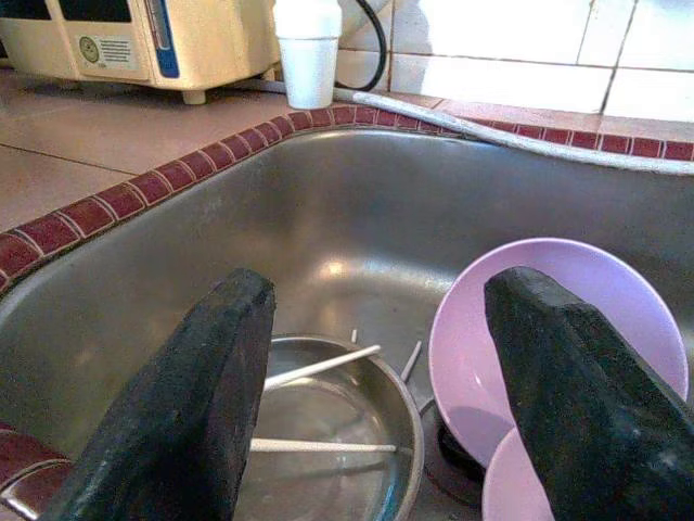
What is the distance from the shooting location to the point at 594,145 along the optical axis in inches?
12.43

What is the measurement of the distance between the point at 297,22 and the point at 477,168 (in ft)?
0.584

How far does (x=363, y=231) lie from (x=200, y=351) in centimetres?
32.5

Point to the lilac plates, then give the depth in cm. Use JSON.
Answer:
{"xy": [463, 358], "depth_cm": 26.7}

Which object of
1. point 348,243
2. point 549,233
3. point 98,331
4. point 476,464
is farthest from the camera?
point 348,243

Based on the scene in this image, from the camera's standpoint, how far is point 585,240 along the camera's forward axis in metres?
0.328

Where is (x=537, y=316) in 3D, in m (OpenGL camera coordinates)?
(0.034, -0.011, -0.078)

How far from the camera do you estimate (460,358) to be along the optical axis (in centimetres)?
26.8

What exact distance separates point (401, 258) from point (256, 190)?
0.143m

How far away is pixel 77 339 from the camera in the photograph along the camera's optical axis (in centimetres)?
19.7

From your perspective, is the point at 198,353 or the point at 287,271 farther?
the point at 287,271

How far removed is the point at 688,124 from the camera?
34.8cm

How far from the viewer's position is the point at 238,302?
3.11 inches

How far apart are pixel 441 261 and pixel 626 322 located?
14.8 cm

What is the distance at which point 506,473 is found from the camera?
20.1 cm

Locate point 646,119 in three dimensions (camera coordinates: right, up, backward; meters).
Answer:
(0.247, 0.112, -0.360)

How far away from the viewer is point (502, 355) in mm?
94

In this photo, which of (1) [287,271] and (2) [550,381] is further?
(1) [287,271]
